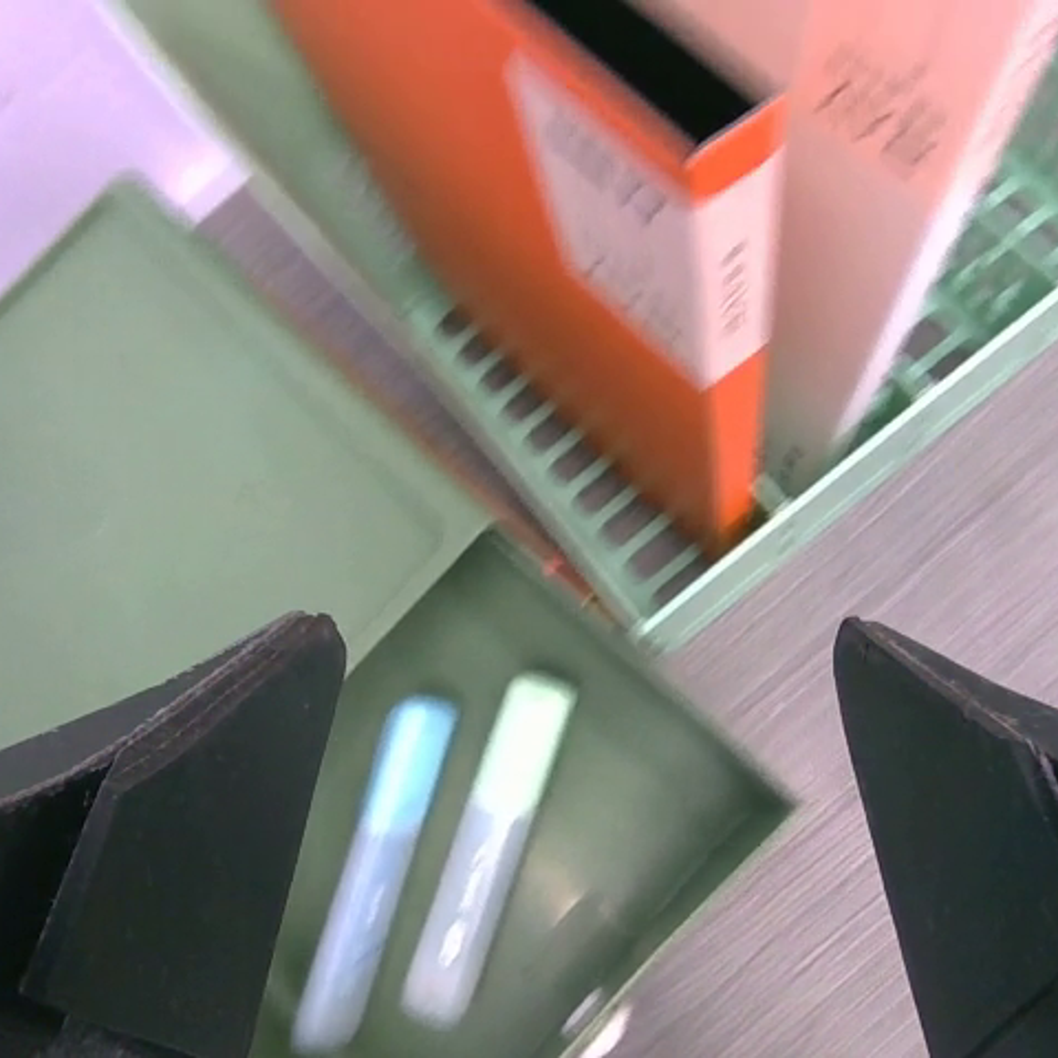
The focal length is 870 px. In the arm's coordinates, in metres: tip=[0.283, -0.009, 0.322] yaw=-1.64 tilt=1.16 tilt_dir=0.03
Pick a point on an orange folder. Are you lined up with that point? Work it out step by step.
Orange folder: at (569, 166)
Going straight down, the gripper lands at: (687, 704)
Error right in the image ≈ -0.009 m
Error up in the image ≈ 0.118 m
Image right, in the arm's axes = (cos(yaw), sin(yaw)) = (cos(-1.64), sin(-1.64)) = (-0.069, -0.998)
Image up, in the arm's axes = (-sin(yaw), cos(yaw)) = (0.998, -0.069)
Move = error right × image right + error up × image up = -0.009 × (-0.069, -0.998) + 0.118 × (0.998, -0.069) = (0.118, 0.001) m
Target = tip + move = (0.283, -0.009) + (0.118, 0.001) = (0.401, -0.008) m
Distance to move = √(0.118² + 0.001²) = 0.118 m
Lined up (within 0.02 m)? 0.118 ≥ 0.02, so no
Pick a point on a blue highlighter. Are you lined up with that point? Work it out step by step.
Blue highlighter: at (417, 732)
Going straight down, the gripper lands at: (687, 704)
Error right in the image ≈ -0.092 m
Error up in the image ≈ -0.009 m
Image right, in the arm's axes = (cos(yaw), sin(yaw)) = (cos(-1.64), sin(-1.64)) = (-0.069, -0.998)
Image up, in the arm's axes = (-sin(yaw), cos(yaw)) = (0.998, -0.069)
Move = error right × image right + error up × image up = -0.092 × (-0.069, -0.998) + (-0.009) × (0.998, -0.069) = (-0.003, 0.092) m
Target = tip + move = (0.283, -0.009) + (-0.003, 0.092) = (0.280, 0.083) m
Distance to move = √((-0.003)² + 0.092²) = 0.092 m
Lined up (within 0.02 m)? 0.092 ≥ 0.02, so no
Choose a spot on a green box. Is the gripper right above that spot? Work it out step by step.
Green box: at (120, 452)
Going straight down, the gripper lands at: (687, 704)
Error right in the image ≈ -0.179 m
Error up in the image ≈ 0.081 m
Image right, in the arm's axes = (cos(yaw), sin(yaw)) = (cos(-1.64), sin(-1.64)) = (-0.069, -0.998)
Image up, in the arm's axes = (-sin(yaw), cos(yaw)) = (0.998, -0.069)
Move = error right × image right + error up × image up = -0.179 × (-0.069, -0.998) + 0.081 × (0.998, -0.069) = (0.093, 0.173) m
Target = tip + move = (0.283, -0.009) + (0.093, 0.173) = (0.376, 0.164) m
Distance to move = √(0.093² + 0.173²) = 0.196 m
Lined up (within 0.02 m)? 0.196 ≥ 0.02, so no
